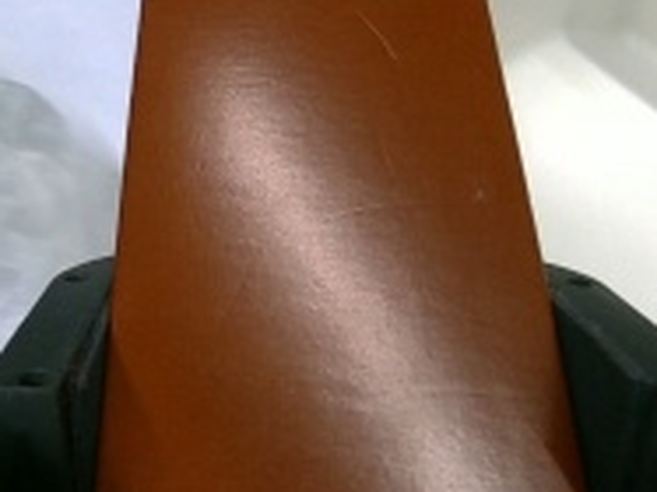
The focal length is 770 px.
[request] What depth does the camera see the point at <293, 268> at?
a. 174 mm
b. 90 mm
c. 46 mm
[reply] b
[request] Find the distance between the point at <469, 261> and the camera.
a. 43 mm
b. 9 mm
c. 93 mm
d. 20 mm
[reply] c
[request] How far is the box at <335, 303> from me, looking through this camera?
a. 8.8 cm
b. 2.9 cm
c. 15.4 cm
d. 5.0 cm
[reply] a
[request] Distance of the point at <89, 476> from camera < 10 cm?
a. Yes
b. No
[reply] a
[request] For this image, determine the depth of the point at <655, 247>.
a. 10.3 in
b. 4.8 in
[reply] a
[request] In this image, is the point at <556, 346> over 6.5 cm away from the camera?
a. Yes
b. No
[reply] a
